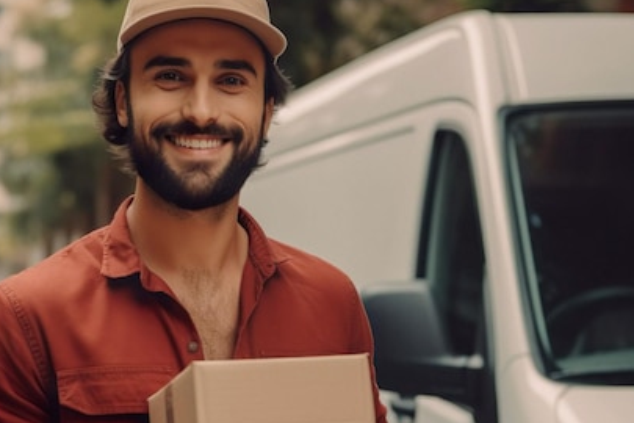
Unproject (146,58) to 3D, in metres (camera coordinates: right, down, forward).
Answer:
(-0.28, -0.25, 2.47)

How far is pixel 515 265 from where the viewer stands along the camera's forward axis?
3.73m

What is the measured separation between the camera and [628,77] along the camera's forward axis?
417cm

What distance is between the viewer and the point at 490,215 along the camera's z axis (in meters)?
3.87

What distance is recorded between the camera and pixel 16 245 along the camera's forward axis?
167 ft

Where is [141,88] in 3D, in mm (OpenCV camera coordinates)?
(-286, -200, 2475)

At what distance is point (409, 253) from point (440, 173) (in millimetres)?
280

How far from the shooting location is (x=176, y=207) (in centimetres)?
252

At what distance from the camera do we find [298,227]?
19.3ft

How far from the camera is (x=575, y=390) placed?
10.8ft

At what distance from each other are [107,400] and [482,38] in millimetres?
2138

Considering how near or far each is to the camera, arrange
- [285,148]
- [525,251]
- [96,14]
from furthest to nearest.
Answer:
[96,14], [285,148], [525,251]

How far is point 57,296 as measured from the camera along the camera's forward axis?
239 cm

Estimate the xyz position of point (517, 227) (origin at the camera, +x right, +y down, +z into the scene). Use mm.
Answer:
(508, 42, 3827)

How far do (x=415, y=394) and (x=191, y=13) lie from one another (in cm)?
141

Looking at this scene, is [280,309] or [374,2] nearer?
[280,309]

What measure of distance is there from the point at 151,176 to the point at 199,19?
0.88 ft

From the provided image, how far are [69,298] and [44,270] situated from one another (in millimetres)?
73

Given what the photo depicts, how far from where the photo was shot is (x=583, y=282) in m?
3.96

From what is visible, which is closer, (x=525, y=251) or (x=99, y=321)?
(x=99, y=321)

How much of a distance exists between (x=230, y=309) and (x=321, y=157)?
10.2 feet

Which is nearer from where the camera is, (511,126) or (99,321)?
(99,321)

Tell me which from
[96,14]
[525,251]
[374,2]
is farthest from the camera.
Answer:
[96,14]
